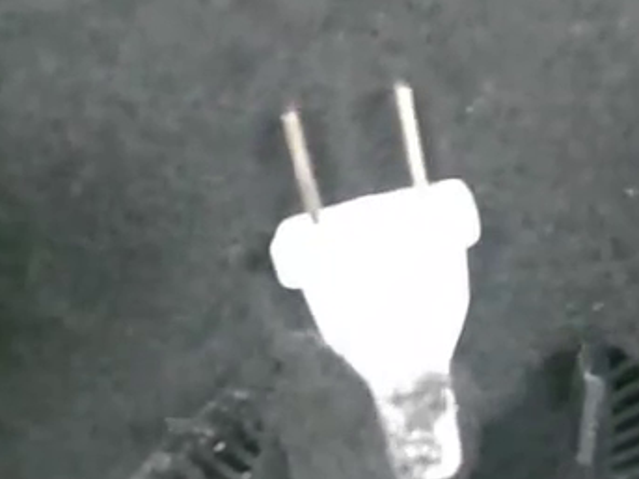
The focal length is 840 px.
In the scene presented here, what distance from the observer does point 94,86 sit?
100 mm

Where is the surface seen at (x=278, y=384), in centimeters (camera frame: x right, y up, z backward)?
(-0.5, -2.0, -11.5)

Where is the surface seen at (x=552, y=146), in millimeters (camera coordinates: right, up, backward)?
(28, 11, -101)

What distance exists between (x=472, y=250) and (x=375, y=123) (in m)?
0.021

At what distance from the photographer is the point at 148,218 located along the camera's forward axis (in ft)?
0.348

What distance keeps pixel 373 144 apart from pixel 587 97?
0.026 metres

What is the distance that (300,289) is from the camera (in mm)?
109

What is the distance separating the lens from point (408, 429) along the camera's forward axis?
0.381 ft

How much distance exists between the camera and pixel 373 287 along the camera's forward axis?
0.355 ft

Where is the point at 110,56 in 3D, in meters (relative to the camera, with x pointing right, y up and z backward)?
(-0.023, 0.021, -0.099)

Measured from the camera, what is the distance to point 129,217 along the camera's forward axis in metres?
0.106

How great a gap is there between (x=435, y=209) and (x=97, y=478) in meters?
0.060

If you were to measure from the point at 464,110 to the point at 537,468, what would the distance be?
2.12 inches

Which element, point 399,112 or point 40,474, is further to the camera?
point 40,474

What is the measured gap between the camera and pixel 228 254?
0.108 meters

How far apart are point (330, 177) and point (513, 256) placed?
1.01 inches

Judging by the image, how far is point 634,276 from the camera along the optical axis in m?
0.107

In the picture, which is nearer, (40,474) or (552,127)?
(552,127)

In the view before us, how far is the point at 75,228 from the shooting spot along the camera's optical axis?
107mm
